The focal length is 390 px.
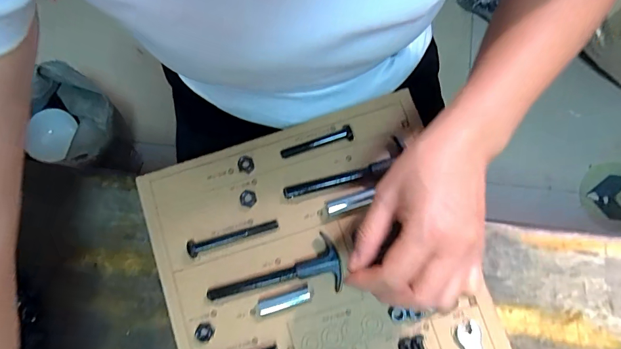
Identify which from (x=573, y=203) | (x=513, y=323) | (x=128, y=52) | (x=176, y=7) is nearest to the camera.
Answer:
(x=176, y=7)

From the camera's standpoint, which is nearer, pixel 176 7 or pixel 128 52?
pixel 176 7

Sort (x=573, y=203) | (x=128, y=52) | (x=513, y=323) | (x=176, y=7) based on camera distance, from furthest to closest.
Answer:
1. (x=128, y=52)
2. (x=573, y=203)
3. (x=513, y=323)
4. (x=176, y=7)

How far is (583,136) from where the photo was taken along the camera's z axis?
1162 mm

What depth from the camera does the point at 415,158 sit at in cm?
27.9

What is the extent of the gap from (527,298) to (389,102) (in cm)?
23.6

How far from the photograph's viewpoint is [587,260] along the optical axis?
1.248 feet

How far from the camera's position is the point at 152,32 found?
0.873 feet

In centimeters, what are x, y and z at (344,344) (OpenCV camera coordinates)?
(3.3, 16.3, 37.2)

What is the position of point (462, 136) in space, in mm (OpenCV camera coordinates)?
(113, -28, 288)

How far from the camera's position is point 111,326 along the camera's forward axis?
1.259 feet

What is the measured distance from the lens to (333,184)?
0.393 metres

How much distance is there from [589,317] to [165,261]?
416mm

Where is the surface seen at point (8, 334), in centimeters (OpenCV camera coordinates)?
(-19.7, 10.4, 25.3)

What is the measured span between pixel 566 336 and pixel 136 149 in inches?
44.32

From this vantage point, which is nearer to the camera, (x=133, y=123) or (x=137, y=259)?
(x=137, y=259)

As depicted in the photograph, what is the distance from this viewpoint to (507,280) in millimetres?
379

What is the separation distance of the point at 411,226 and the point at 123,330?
0.306 meters

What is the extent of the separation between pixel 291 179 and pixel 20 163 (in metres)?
0.225

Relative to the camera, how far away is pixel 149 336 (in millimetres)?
382

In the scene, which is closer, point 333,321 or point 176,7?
point 176,7

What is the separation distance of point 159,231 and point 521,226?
1.195ft

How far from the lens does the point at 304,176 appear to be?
1.316 ft
